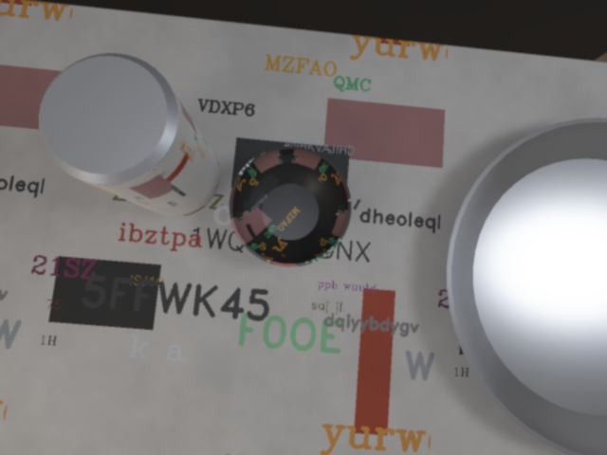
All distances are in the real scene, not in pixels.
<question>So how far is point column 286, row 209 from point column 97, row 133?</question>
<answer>about 6 inches</answer>
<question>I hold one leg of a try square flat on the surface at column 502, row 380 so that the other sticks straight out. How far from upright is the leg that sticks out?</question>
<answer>about 33°</answer>
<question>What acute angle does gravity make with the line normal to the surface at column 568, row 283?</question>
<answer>about 0°</answer>
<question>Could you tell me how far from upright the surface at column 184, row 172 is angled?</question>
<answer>about 0°</answer>
